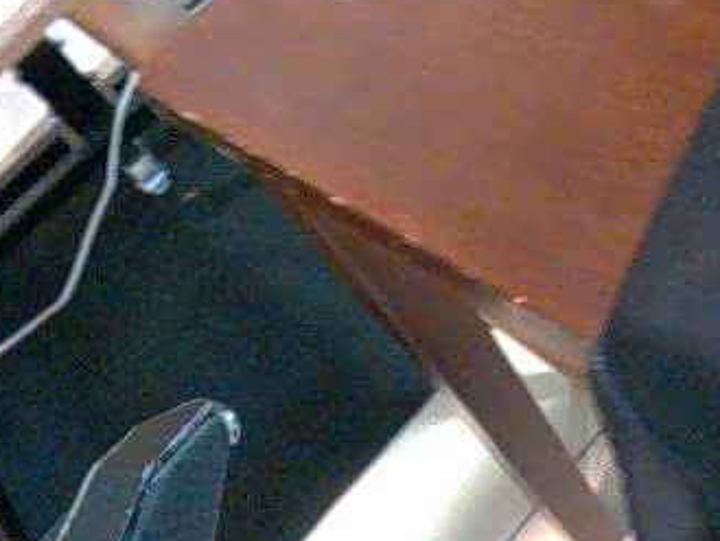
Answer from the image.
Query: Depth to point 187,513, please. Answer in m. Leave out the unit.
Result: 0.091
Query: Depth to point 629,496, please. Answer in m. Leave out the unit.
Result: 0.199
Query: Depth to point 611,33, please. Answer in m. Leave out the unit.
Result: 0.299
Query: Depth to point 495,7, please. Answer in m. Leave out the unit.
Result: 0.332
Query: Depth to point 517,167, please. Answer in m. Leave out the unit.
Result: 0.283
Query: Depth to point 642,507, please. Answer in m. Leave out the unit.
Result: 0.194
